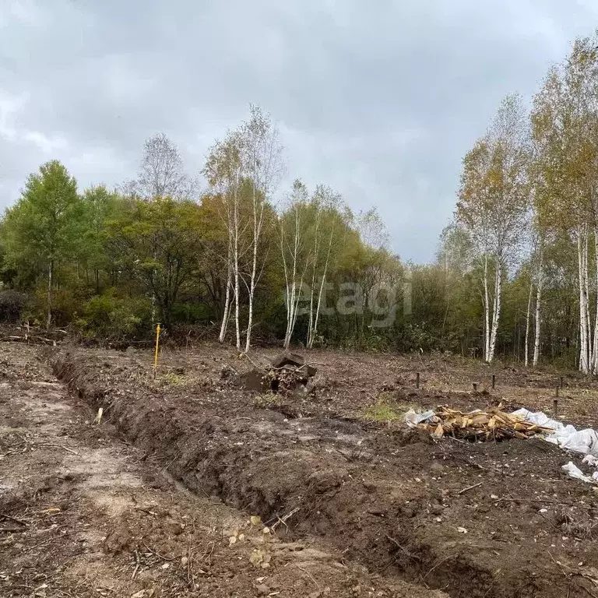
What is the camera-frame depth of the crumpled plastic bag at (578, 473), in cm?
533.6
